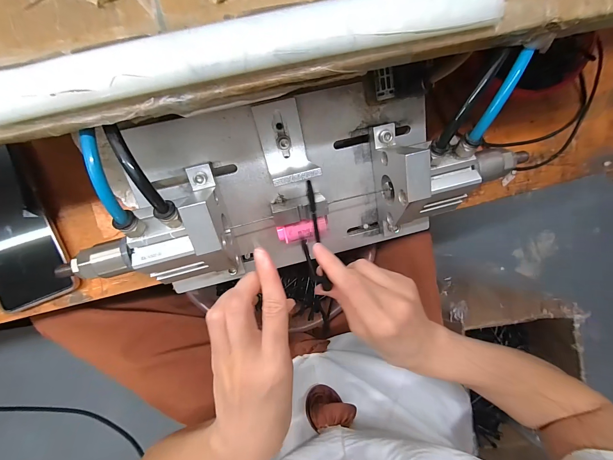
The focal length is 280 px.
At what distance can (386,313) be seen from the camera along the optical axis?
0.684ft

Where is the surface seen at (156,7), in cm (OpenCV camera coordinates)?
(-8.5, -12.6, 15.8)

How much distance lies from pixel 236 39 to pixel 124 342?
399mm

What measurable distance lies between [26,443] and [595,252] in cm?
295.1

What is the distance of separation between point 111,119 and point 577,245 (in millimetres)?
1667

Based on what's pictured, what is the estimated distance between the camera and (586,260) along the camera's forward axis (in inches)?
48.34

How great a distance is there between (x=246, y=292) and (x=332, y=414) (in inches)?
7.40

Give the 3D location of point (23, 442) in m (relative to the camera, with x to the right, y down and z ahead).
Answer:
(-1.520, 1.146, 1.501)

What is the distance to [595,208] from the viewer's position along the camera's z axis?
1.18 meters

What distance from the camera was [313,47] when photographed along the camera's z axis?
15.4 centimetres

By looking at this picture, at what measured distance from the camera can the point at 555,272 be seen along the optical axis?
1.33m

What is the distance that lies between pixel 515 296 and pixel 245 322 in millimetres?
744

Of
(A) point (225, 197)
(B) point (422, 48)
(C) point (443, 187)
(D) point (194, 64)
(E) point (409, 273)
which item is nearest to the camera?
(D) point (194, 64)

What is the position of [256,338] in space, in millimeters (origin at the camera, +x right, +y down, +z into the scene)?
(-33, 73, 187)

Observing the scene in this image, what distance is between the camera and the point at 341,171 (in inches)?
10.67

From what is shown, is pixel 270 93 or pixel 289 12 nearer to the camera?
pixel 289 12

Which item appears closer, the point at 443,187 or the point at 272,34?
the point at 272,34

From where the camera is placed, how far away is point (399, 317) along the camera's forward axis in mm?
210

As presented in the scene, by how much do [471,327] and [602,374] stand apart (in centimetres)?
135.3

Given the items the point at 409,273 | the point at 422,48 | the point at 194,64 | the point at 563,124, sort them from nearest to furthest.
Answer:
the point at 194,64 < the point at 422,48 < the point at 563,124 < the point at 409,273

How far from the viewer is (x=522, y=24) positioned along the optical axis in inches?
6.64

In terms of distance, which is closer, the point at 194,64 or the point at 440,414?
the point at 194,64

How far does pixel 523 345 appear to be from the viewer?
0.77 m
